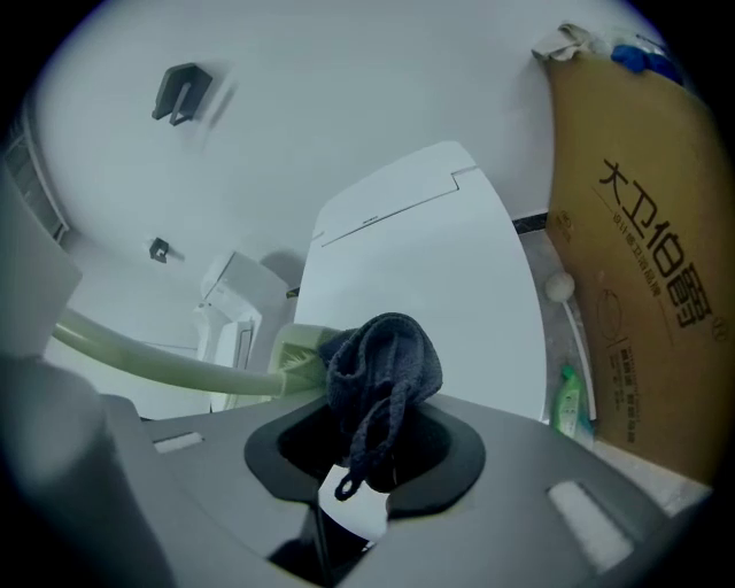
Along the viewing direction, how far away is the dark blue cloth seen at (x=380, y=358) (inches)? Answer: 3.5 in or so.
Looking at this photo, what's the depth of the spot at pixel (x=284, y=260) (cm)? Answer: Estimated at 90.9 cm.
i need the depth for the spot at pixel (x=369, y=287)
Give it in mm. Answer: About 259 mm from the camera.
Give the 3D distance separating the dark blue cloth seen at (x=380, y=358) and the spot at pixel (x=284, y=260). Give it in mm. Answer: Straight line: 983 mm.
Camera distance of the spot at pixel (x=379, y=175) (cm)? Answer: That's 36.1 cm.
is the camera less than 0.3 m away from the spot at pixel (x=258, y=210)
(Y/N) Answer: N
